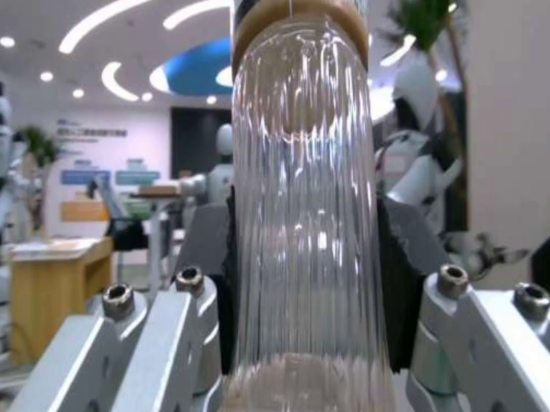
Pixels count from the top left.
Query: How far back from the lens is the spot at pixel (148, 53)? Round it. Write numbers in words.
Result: five hundred twenty-six centimetres
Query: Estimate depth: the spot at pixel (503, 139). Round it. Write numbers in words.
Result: one hundred eighty-three centimetres
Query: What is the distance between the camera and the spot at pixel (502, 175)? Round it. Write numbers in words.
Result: one hundred eighty-four centimetres
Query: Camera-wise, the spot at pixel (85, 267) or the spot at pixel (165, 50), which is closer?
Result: the spot at pixel (85, 267)
